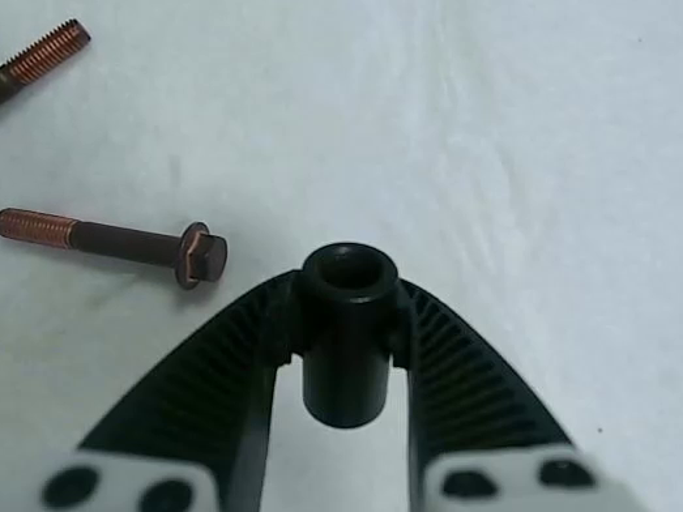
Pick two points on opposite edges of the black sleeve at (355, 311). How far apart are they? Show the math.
Physical size ≈ 4.3 cm
Endpoints: (354, 427), (357, 245)
Apparent size = √((357 - 354)² + (427 - 245)²) = 182 px
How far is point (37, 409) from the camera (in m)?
0.183
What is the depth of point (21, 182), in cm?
19.2
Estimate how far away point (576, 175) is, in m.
0.182
